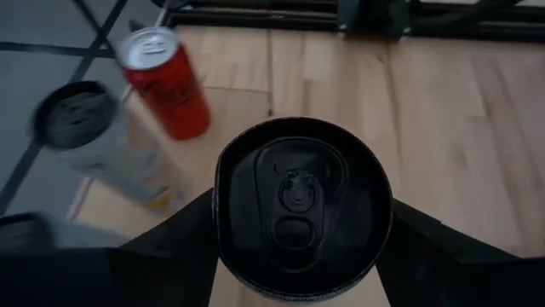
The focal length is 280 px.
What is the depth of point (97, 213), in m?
0.310
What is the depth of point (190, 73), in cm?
27.6
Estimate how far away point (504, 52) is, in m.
0.474
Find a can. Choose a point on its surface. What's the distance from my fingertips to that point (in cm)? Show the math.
Where the fingertips would meet: pixel (299, 204), depth ≈ 11.0 cm
Can: pixel (154, 59), depth ≈ 24.8 cm
Ahead = object depth - fingertip depth = 24.8 - 11.0 = 13.8 cm
Right of the fingertips ≈ -11.8 cm
Down from the fingertips ≈ -10.7 cm
Straight-line distance = sqrt(ahead^2 + right^2 + down^2) = sqrt(13.8^2 + (-11.8)^2 + (-10.7)^2) = 21.1 cm
